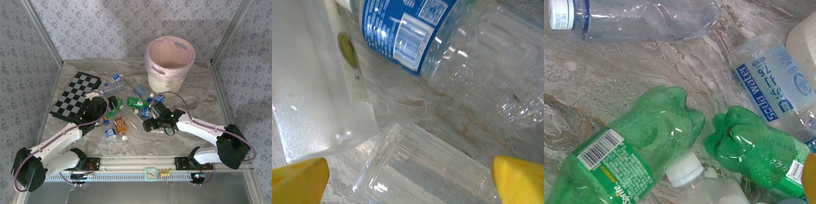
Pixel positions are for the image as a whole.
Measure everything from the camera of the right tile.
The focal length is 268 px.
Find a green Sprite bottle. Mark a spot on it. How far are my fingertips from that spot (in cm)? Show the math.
Where the fingertips would meet: pixel (667, 170), depth ≈ 9.3 cm
Green Sprite bottle: pixel (626, 162), depth ≈ 18.2 cm
Forward = object depth - fingertip depth = 18.2 - 9.3 = 8.9 cm
Right of the fingertips ≈ -2.7 cm
Down from the fingertips ≈ 2.8 cm
Total distance = √(forward² + right² + down²) = √(8.9² + (-2.7)² + 2.8²) = 9.7 cm
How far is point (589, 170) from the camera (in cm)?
17.6
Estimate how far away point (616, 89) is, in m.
0.266
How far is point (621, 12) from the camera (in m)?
0.242
